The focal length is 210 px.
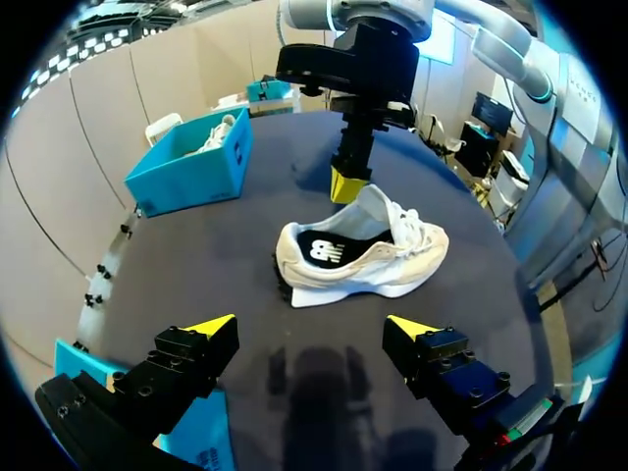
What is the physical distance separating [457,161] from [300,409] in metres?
2.99

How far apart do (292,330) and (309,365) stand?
0.189 ft

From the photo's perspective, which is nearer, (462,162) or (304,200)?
(304,200)

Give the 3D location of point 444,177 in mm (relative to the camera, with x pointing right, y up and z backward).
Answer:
(400, 191, -512)

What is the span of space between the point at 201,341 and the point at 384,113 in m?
0.18

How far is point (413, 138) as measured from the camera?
685 mm

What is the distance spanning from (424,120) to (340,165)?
2.06 metres

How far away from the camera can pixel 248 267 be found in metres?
0.35

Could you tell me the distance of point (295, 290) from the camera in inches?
11.15

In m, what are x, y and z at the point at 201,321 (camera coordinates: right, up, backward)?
(-0.178, -0.131, -0.284)

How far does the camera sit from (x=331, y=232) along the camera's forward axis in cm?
29.5

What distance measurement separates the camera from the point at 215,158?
375 mm

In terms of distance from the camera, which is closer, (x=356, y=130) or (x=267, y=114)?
(x=356, y=130)

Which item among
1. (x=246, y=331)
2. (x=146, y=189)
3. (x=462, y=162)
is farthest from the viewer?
(x=462, y=162)

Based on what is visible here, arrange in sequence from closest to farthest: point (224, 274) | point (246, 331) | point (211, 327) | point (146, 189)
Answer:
point (211, 327) < point (246, 331) < point (224, 274) < point (146, 189)

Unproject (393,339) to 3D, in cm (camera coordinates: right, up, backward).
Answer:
(4.0, -4.9, -8.9)

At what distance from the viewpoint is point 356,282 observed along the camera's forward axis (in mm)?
262

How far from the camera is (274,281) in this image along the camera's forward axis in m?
0.33

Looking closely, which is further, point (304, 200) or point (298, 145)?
point (298, 145)

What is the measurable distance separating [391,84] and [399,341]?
177 mm

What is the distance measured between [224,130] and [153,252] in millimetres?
385

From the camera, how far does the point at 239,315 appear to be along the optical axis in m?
0.29

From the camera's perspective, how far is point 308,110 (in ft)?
6.64
